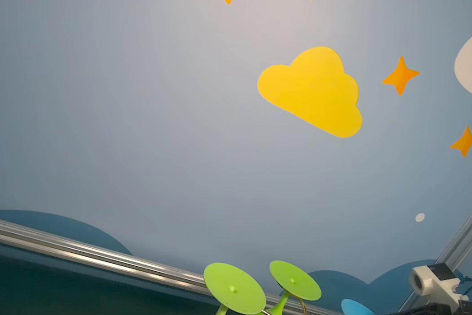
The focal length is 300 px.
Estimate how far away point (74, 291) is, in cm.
63.1
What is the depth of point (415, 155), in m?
0.717
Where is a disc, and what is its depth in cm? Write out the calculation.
Pixel: (233, 287)
Opposite edges: (204, 269), (264, 307)
Size in the image = √((264 − 204)² + (307 − 269)²) = 71 px
Real size ≈ 7.5 cm
Depth = focal length × real size / size in the image = 300 × 7.5 / 71 = 31.7 cm
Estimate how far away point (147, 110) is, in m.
0.573
